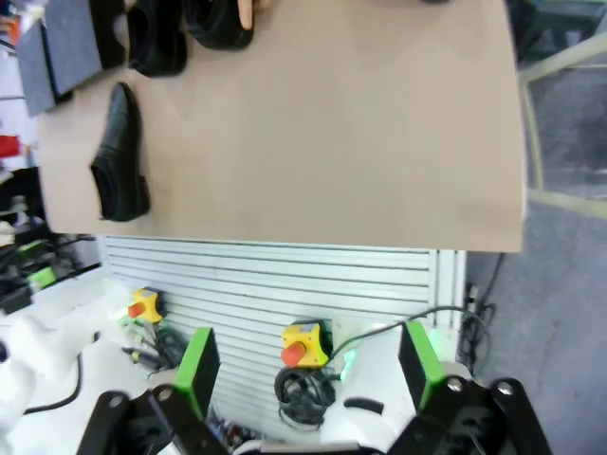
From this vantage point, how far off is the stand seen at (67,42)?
52.9 cm, roughly.
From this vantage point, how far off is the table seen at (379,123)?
40.5 cm, roughly.
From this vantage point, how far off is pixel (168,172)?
58.5 cm, roughly.
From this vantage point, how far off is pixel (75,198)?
76.9 cm, roughly.
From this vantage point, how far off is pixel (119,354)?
104.7 cm, roughly.
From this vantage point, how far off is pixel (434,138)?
38.0 cm, roughly.
